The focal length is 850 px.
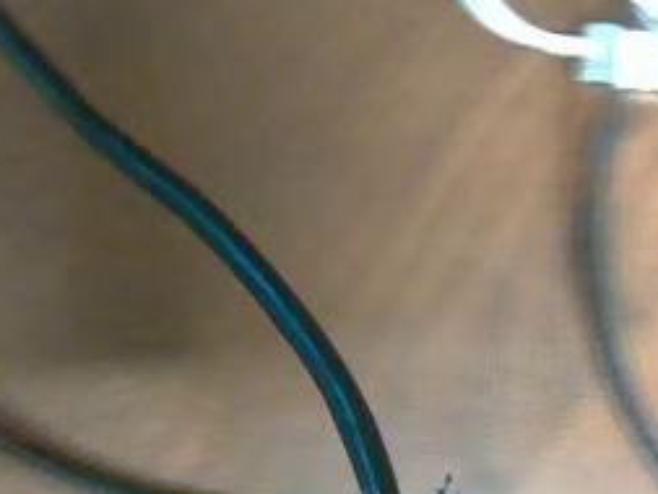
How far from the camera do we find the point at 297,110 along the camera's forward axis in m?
0.199

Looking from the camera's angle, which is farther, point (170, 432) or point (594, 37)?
point (594, 37)

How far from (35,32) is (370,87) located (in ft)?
0.254

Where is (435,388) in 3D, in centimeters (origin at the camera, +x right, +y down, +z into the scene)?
(2.4, 3.2, 19.0)

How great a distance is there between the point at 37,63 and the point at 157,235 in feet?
0.157

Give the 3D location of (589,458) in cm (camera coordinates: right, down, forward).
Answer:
(6.0, 4.9, 18.8)

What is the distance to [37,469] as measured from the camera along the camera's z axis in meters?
0.182

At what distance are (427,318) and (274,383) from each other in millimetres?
38

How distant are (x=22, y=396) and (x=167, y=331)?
0.109ft

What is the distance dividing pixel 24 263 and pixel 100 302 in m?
0.018

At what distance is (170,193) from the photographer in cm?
19.4

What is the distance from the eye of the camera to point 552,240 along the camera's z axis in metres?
0.197

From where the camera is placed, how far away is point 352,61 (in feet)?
0.663

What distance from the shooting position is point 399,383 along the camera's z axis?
18.9 cm

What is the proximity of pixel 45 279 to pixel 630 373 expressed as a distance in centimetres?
13.4

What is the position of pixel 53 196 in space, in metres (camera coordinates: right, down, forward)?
(-0.061, -0.011, 0.192)

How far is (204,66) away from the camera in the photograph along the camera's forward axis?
0.200m

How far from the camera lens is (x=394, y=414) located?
18.8cm

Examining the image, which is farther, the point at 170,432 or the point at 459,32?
the point at 459,32

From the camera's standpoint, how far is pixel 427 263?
19.5 centimetres
